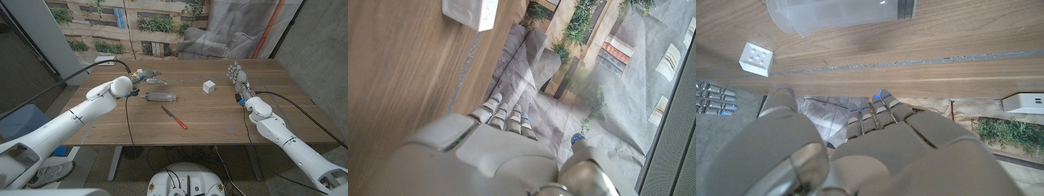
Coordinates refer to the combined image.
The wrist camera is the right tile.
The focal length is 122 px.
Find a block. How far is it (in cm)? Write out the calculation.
Position in the image: (755, 57)
Edges: (752, 72), (760, 47)
Size in pixels = sqrt((760 - 752)^2 + (72 - 47)^2) = 26 px
Real size ≈ 6.6 cm
Distance = focal length * real size / size in pixels = 122 * 6.6 / 26 = 31.0 cm
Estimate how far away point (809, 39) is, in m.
0.268
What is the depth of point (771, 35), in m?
0.270
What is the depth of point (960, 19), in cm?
18.5
